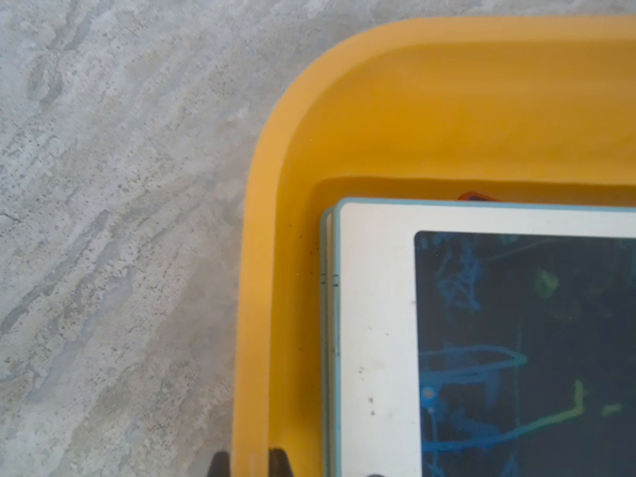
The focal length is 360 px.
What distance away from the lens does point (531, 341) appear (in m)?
0.145

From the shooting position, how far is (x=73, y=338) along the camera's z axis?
132mm

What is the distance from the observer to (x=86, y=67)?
0.158 m

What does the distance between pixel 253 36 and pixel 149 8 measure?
0.177 feet

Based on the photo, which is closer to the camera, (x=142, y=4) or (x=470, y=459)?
(x=470, y=459)

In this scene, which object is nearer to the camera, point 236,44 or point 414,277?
point 414,277

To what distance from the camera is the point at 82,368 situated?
131 millimetres

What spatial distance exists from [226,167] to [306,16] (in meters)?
0.083

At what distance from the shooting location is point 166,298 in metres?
0.143

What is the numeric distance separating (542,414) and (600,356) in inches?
1.13

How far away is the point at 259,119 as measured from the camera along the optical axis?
0.168m

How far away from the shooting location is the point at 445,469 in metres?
0.133

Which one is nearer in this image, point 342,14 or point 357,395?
point 357,395

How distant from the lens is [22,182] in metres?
0.141

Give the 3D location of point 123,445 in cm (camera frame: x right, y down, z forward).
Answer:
(-7.9, 7.9, 12.8)

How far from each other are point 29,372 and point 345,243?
139mm

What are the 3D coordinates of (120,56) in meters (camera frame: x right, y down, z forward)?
(-0.096, -0.083, 0.162)

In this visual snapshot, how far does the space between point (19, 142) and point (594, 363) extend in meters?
0.249

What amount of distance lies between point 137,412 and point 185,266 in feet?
0.197

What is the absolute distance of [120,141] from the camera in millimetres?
154

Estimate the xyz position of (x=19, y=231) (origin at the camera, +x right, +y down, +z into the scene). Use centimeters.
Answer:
(-13.2, -0.4, 13.7)
